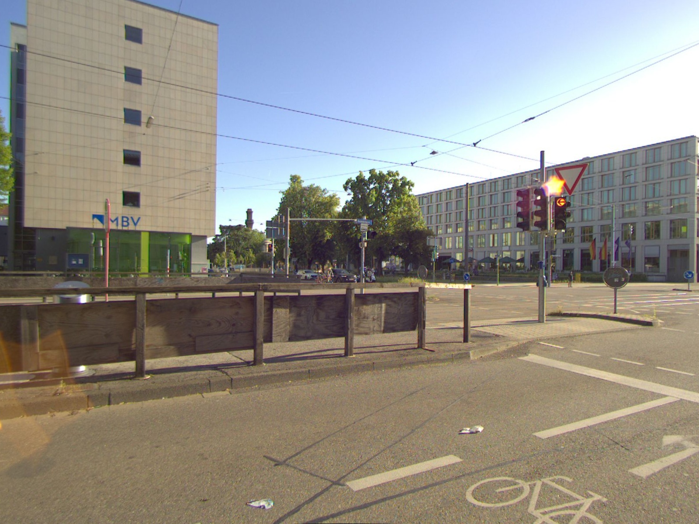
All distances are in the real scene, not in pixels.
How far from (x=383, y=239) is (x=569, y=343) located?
5429cm

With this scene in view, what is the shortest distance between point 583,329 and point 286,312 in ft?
24.2

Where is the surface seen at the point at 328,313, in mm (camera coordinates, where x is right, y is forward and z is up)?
(-315, 6340, -735)

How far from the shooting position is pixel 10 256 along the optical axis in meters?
42.5

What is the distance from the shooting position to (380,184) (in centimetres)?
6653

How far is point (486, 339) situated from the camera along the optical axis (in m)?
8.10

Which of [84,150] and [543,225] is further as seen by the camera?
[84,150]

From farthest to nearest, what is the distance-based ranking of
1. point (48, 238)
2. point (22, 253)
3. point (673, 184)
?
point (673, 184) → point (22, 253) → point (48, 238)

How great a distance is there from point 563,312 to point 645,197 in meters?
78.2

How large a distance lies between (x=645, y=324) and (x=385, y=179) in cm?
5755

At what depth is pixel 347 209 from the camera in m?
67.8

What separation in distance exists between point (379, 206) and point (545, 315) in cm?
5498

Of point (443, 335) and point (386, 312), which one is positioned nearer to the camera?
point (386, 312)

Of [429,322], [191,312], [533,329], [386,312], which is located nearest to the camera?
[191,312]

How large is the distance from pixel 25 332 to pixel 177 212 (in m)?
35.3

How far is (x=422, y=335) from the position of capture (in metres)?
8.37

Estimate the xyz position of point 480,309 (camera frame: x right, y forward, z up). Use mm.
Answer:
(4405, 14475, -1527)

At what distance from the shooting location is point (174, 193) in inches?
1472

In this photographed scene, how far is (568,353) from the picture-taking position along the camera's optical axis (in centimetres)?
748

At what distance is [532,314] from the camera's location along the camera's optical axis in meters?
12.7

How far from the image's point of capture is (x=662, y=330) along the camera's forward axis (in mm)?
10211

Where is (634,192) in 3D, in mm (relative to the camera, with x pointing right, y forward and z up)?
(50866, 77302, 11855)
